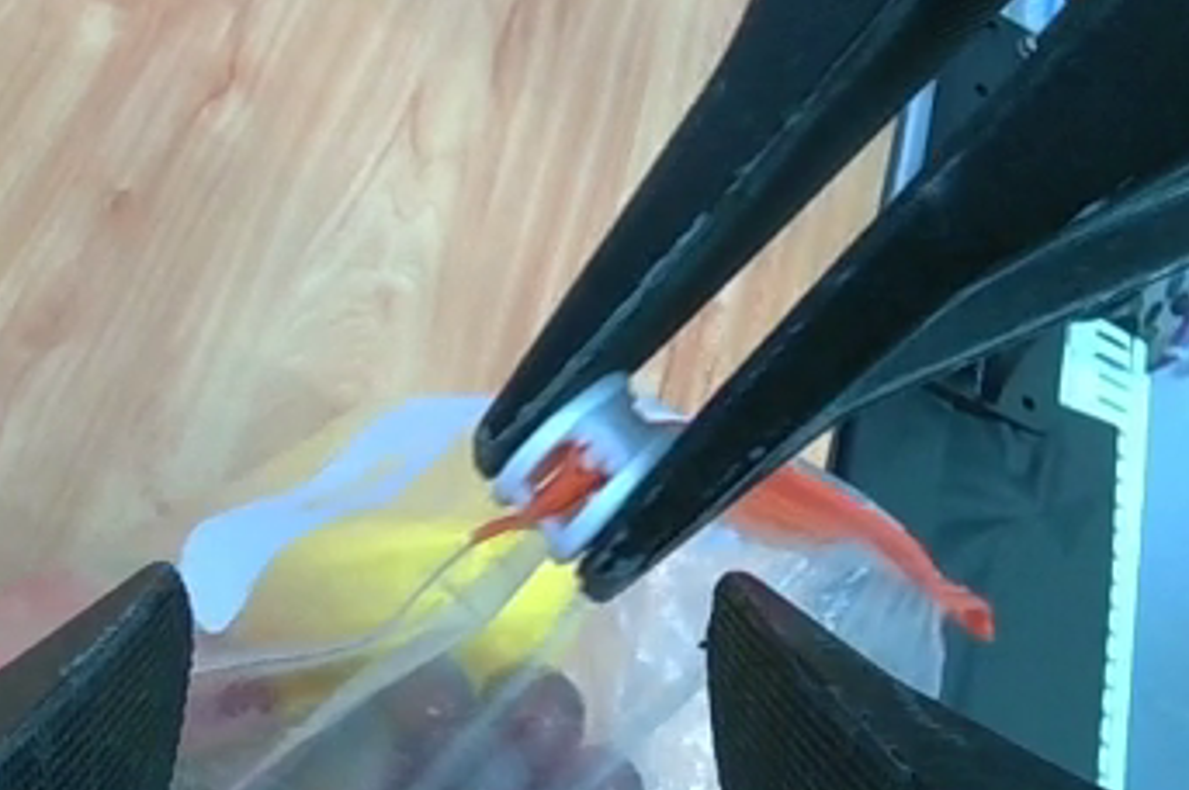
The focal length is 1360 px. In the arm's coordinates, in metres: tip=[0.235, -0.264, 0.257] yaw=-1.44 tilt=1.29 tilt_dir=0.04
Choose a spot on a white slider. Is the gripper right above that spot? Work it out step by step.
White slider: pixel (615, 424)
Going straight down, the gripper lands at: (446, 622)
Offset right in the picture ≈ 0.000 m
Offset up in the picture ≈ 0.004 m
Picture right, in the arm's axes = (cos(yaw), sin(yaw)) = (cos(-1.44), sin(-1.44)) = (0.130, -0.991)
Picture up, in the arm's axes = (-sin(yaw), cos(yaw)) = (0.991, 0.130)
Move = offset right × picture right + offset up × picture up = 0.000 × (0.130, -0.991) + 0.004 × (0.991, 0.130) = (0.004, 0.001) m
Target = tip + move = (0.235, -0.264) + (0.004, 0.001) = (0.239, -0.263) m
Distance to move = √(0.004² + 0.001²) = 0.004 m
Lined up (within 0.02 m)? 0.004 < 0.02, so yes
